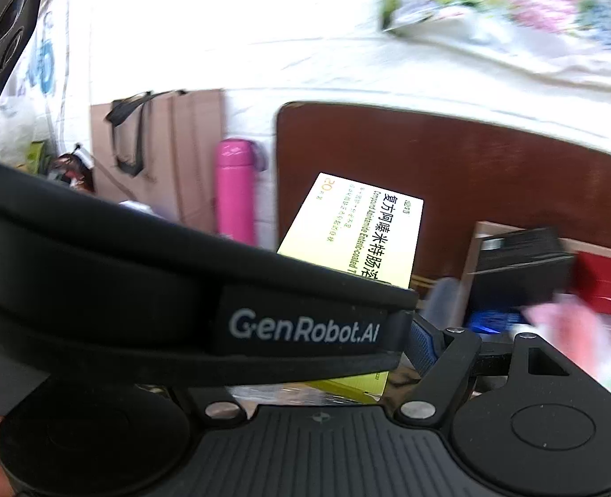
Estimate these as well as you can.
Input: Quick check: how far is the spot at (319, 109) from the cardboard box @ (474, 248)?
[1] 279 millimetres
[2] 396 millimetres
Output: 1
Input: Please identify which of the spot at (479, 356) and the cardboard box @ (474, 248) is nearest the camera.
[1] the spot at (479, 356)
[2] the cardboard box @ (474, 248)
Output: 1
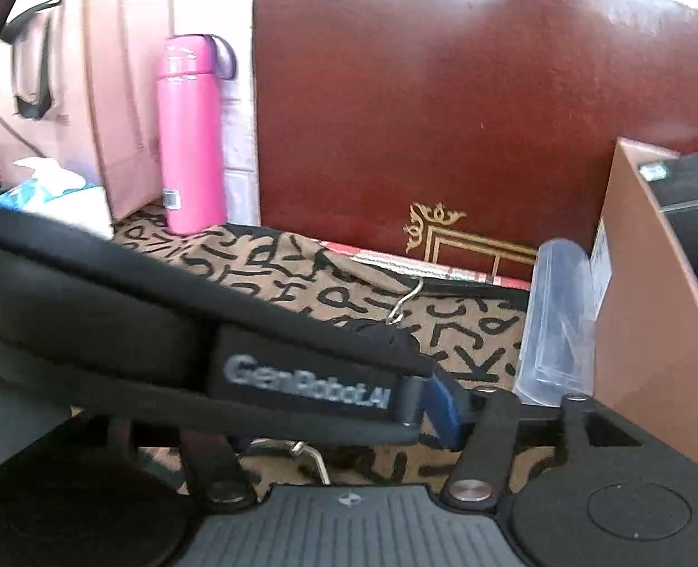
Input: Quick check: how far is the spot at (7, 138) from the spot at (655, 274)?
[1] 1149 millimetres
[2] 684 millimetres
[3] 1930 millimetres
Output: 2
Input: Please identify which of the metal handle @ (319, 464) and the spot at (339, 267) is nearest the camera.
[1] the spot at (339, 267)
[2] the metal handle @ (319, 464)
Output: 2
